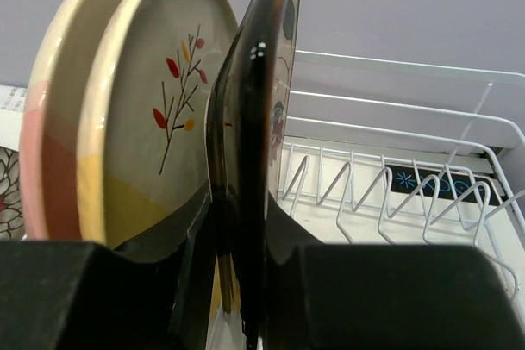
<question>The gripper needs to line up with the dish rack seen at (x=413, y=158); what side-to-side move does that take (inches)? Format: JSON Count right as positive.</question>
<answer>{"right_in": 7.0}</answer>
<question>Along the gripper's forward direction, how far do the fingertips have left to the dish rack seen at (x=413, y=158) (inches)? Format: JSON</question>
<answer>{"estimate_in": 5.2}</answer>
